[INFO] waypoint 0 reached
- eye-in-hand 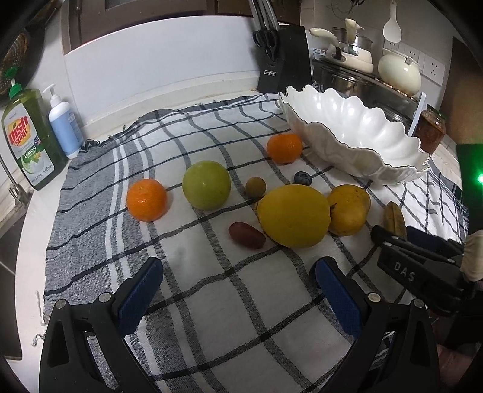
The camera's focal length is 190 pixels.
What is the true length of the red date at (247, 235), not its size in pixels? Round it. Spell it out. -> Three centimetres
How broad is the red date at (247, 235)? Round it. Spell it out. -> Two centimetres
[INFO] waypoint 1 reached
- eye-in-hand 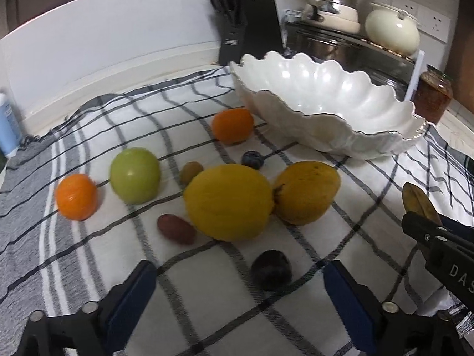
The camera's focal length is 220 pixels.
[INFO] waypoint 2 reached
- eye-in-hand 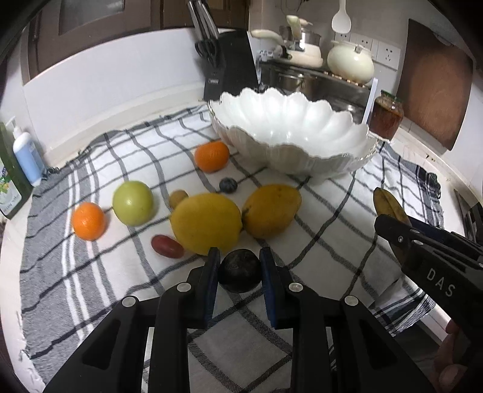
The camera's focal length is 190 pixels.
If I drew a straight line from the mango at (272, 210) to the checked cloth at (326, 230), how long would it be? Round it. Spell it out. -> Eight centimetres
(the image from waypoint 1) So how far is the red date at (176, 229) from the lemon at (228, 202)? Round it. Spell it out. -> Five centimetres
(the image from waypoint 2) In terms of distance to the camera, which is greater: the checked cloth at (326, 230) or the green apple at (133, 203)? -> The checked cloth
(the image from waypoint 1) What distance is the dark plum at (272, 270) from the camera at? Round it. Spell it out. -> Thirteen centimetres
